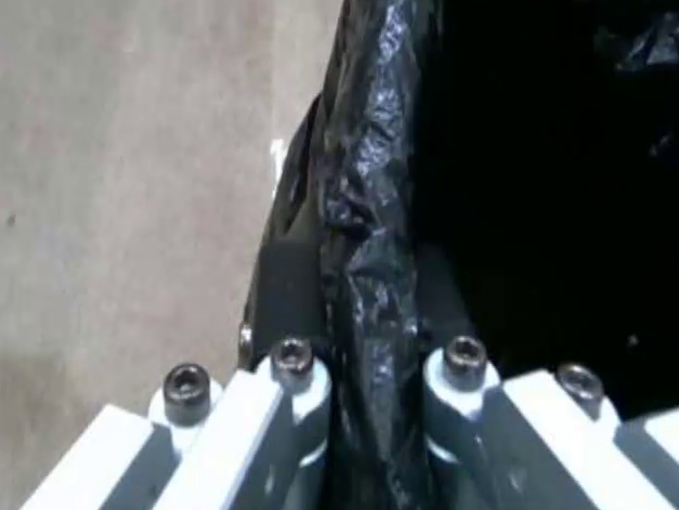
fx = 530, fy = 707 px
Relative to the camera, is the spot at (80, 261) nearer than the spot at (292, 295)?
no
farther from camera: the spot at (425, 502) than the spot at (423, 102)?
no
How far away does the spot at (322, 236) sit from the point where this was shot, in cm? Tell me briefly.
11.1 cm from the camera.
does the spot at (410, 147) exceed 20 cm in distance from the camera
no
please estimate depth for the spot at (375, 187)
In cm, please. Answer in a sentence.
I'd estimate 10.6 cm.
